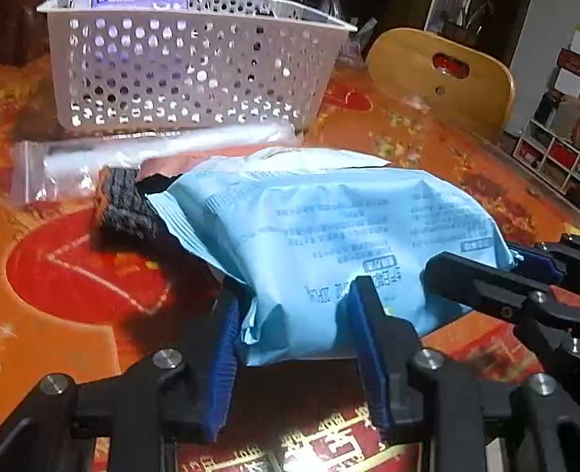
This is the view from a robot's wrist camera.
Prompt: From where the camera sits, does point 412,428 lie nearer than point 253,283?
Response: Yes.

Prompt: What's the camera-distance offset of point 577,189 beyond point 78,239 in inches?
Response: Around 76.5 inches.

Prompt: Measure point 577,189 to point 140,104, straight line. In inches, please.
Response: Around 112.8 inches.

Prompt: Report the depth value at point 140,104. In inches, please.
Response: Around 11.9 inches.

